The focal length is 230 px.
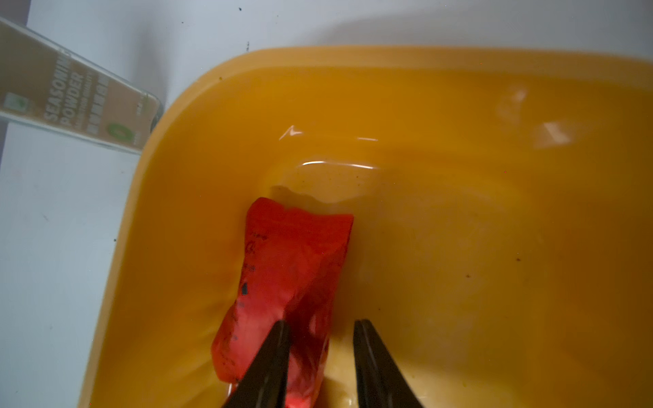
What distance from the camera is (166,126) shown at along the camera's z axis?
8.6cm

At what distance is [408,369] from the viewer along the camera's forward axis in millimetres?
103

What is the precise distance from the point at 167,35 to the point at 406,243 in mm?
223

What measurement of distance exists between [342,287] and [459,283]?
0.053m

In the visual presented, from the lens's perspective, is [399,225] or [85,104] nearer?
[399,225]

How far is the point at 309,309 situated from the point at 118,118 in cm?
16.4

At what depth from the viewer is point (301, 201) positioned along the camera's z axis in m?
0.126

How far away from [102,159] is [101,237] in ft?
0.196

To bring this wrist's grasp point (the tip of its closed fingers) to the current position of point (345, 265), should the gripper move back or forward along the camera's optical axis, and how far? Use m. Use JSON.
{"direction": "forward", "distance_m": 0.021}

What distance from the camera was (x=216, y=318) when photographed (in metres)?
0.125

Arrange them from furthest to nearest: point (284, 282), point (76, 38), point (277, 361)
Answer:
1. point (76, 38)
2. point (284, 282)
3. point (277, 361)

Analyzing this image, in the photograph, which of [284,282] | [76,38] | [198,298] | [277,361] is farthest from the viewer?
[76,38]

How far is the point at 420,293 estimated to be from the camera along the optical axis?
104mm

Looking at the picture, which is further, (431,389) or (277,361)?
(431,389)

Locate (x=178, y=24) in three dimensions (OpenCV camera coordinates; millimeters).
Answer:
(-111, -125, 175)

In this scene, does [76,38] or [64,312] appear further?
[76,38]

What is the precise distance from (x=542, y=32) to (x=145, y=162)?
178mm

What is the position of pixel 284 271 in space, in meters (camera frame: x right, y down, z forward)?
(-0.016, 0.028, 0.095)

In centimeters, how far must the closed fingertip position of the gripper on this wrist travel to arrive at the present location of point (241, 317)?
3.5

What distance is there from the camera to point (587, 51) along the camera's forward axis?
0.322 ft

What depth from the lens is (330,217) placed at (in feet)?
0.347

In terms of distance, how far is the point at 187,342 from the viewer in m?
0.114

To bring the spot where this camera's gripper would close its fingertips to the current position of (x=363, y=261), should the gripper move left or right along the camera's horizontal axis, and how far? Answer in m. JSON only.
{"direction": "right", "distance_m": 0.020}

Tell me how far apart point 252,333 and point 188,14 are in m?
0.212

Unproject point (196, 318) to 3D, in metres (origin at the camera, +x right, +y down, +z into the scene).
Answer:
(-0.064, 0.057, 0.116)

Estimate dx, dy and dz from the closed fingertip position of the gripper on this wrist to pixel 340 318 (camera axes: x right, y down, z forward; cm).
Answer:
(0.9, 0.5, 2.0)

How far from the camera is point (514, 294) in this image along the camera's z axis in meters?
0.093
